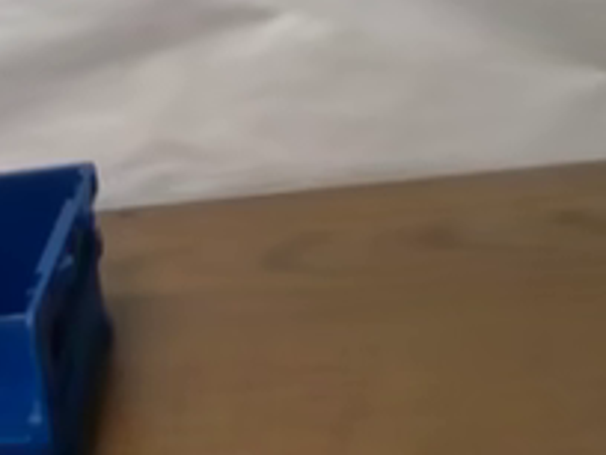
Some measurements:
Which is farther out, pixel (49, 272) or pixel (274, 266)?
pixel (274, 266)
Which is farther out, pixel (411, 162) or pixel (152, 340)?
pixel (411, 162)
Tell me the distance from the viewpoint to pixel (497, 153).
613 millimeters
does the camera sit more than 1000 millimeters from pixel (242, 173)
no
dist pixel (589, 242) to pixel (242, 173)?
198 millimeters
